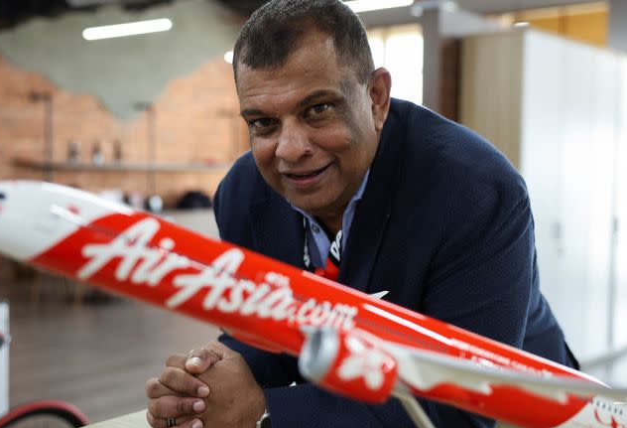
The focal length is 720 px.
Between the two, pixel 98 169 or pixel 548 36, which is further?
pixel 98 169

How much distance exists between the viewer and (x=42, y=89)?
30.0 feet

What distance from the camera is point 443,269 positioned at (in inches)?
40.8

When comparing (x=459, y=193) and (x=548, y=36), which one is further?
(x=548, y=36)

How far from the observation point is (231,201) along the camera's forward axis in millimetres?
1304

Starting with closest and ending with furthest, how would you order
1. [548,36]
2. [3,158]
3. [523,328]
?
[523,328], [548,36], [3,158]

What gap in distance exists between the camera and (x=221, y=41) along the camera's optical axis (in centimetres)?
1142

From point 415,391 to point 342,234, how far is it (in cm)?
56

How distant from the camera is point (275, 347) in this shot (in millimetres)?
672

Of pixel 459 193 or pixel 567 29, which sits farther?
pixel 567 29

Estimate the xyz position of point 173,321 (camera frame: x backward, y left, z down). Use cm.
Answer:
(-632, 122, 93)

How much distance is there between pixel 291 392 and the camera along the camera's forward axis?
3.29 feet

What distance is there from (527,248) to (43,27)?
30.0ft

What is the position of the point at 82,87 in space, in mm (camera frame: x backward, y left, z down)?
(-9577, 3008, -1644)

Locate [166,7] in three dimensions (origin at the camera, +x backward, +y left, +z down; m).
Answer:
(-10.56, 2.12, -2.98)

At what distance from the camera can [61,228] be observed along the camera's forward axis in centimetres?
63

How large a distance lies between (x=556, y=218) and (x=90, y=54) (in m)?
7.25

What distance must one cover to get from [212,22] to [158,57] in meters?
1.20

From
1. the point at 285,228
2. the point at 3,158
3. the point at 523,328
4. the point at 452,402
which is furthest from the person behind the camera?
the point at 3,158

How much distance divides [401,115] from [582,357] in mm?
3936

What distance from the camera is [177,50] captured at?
10.8 metres

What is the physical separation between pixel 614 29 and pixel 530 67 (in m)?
3.06

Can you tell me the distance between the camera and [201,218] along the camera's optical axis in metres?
8.88
